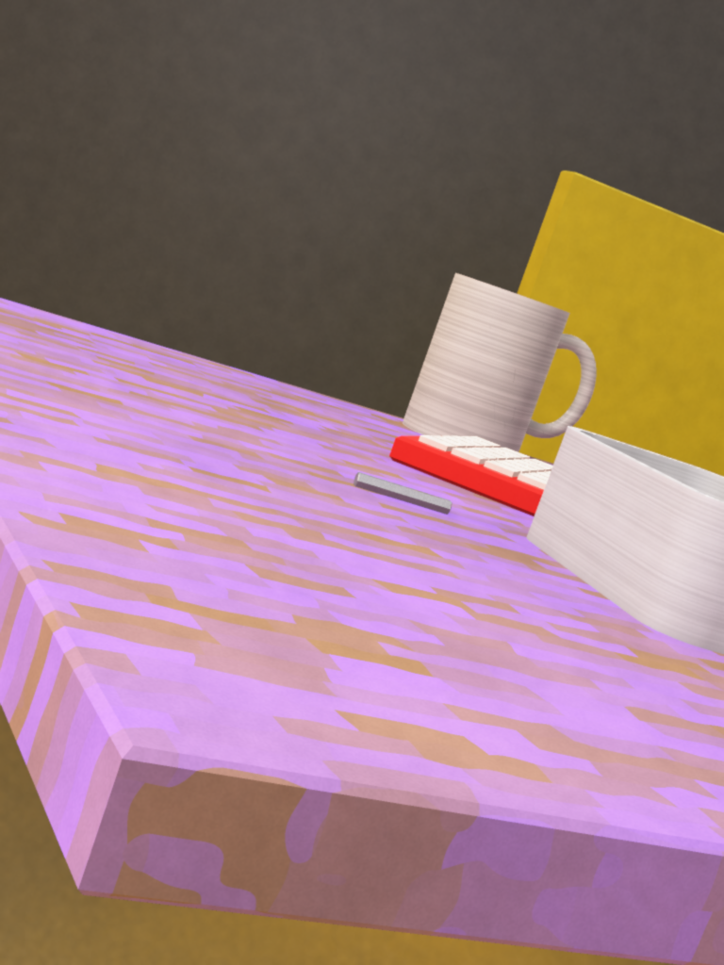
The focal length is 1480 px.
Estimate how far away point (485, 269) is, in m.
4.267
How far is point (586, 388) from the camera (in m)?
0.991
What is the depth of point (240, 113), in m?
4.221
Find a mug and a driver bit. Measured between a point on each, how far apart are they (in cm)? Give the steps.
Mug: at (494, 368), depth ≈ 94.2 cm
Driver bit: at (403, 493), depth ≈ 65.2 cm
Difference across the image ≈ 10.2 cm
Depth difference = 94.2 - 65.2 = 29.0 cm
Total distance = √(difference across the image² + depth difference²) = √(10.2² + 29.0²) = 30.7 cm
